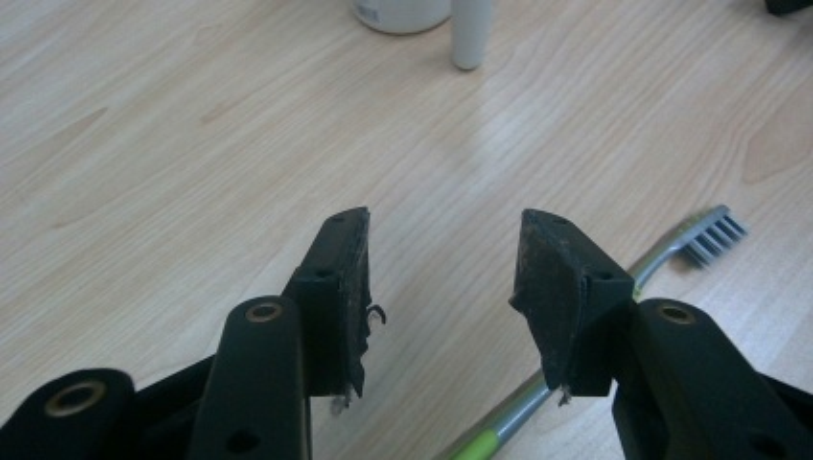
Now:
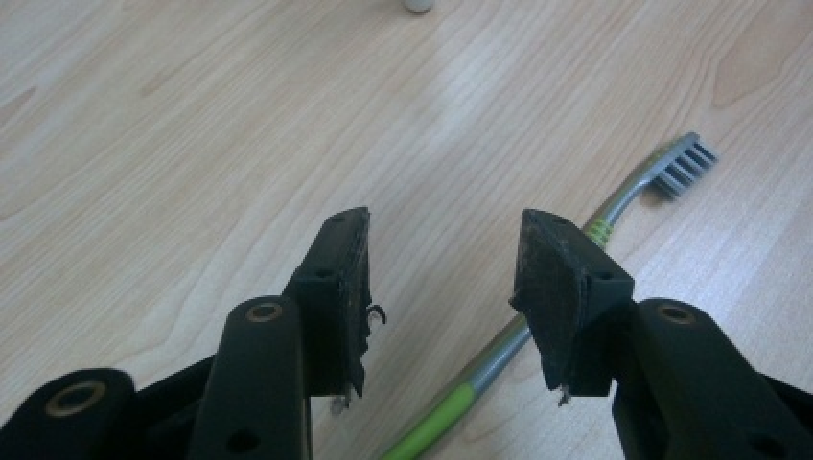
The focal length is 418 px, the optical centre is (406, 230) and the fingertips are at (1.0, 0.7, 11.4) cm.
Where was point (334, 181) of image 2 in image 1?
[375, 219]
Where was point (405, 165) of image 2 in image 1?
[444, 211]
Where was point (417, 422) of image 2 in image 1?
out of view
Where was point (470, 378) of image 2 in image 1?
[495, 425]
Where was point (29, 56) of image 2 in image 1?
[105, 80]
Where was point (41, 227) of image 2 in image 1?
[95, 236]
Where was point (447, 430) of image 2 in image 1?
out of view
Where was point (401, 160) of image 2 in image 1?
[440, 205]
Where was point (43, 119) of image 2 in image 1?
[109, 137]
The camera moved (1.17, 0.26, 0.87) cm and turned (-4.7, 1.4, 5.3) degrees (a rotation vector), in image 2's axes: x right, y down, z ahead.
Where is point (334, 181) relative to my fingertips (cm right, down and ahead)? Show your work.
Match in image 1: (375, 219)
Lens distortion: small
Without the rotation = (375, 219) rotated by (4.7, -1.4, -5.3) degrees = (362, 188)
Shift in x = 362 - 334 = 28 px
Pixels from centre = 362 - 406 = -44 px
Depth = (focal length × move right - pixels from centre × move ahead) / shift = (418 × 1.17 - (-44) × 0.87) / 28 = (489.06 - (-38.28)) / 28 = 527.34 / 28 = 18.8 cm
Right of the camera = (x - centre x) × depth / focal length = (334 - 406) × 18.8 / 418 = -3.2 cm
Down from the camera = (y - centre y) × depth / focal length = (181 - 230) × 18.8 / 418 = -2.2 cm
From the fingertips = (right, down, depth) - fingertips = (-3.2, -2.2, 18.8) - (1.0, 0.7, 11.4) = (-4.2, -2.9, 7.4) cm
Between the fingers? no
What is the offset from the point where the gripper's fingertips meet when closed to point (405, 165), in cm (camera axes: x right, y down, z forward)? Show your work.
Match in image 1: (444, 211)
Lens distortion: small
Without the rotation = (444, 211) rotated by (4.7, -1.4, -5.3) degrees = (430, 174)
Shift in x = 430 - 405 = 25 px
Pixels from centre = 430 - 406 = 24 px
Depth = (focal length × move right - pixels from centre × move ahead) / shift = (418 × 1.17 - 24 × 0.87) / 25 = (489.06 - 20.88) / 25 = 468.18 / 25 = 18.7 cm
Right of the camera = (x - centre x) × depth / focal length = (405 - 406) × 18.7 / 418 = 0.0 cm
Down from the camera = (y - centre y) × depth / focal length = (165 - 230) × 18.7 / 418 = -2.9 cm
From the fingertips = (right, down, depth) - fingertips = (0.0, -2.9, 18.7) - (1.0, 0.7, 11.4) = (-1.0, -3.6, 7.3) cm
Between the fingers? no
